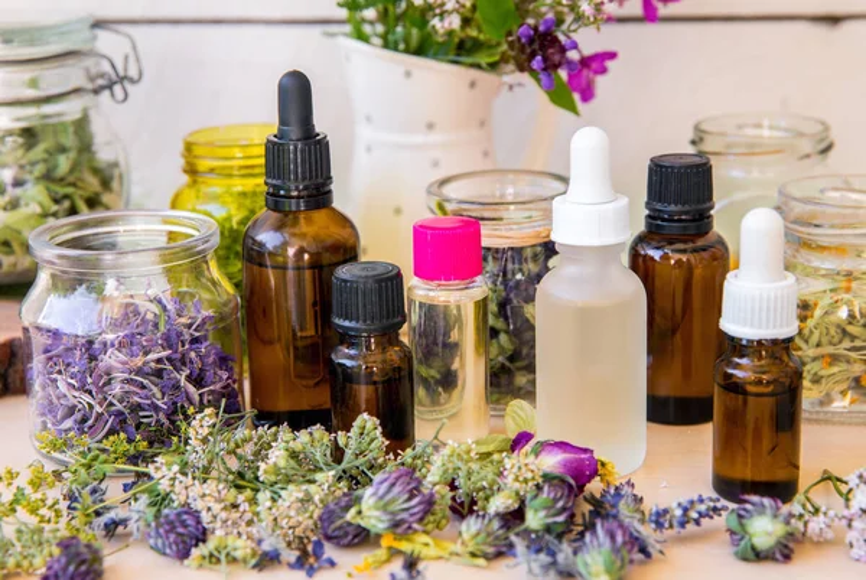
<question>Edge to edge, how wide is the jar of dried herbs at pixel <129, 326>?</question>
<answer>7 cm</answer>
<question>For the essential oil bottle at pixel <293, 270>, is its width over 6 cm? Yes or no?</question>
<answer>No</answer>
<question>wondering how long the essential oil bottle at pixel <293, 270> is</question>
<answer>11 cm</answer>
